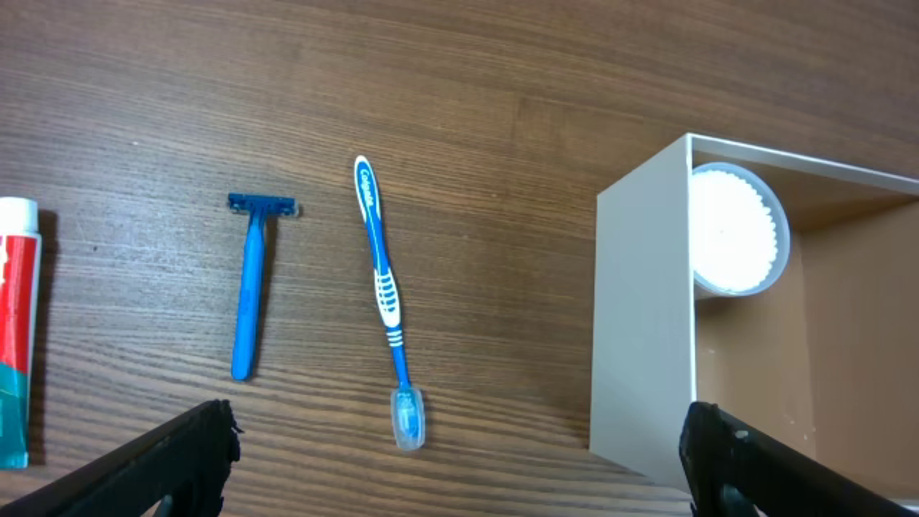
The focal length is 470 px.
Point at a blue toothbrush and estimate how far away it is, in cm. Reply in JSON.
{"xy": [407, 401], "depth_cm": 27.6}
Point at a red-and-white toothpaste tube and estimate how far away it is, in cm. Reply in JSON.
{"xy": [20, 239], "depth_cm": 25.2}
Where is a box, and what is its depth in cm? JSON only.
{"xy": [796, 354], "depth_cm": 35.7}
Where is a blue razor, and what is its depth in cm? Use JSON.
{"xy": [266, 207], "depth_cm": 28.9}
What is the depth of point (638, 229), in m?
0.284
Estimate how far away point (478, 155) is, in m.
0.337
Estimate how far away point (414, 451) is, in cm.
28.8
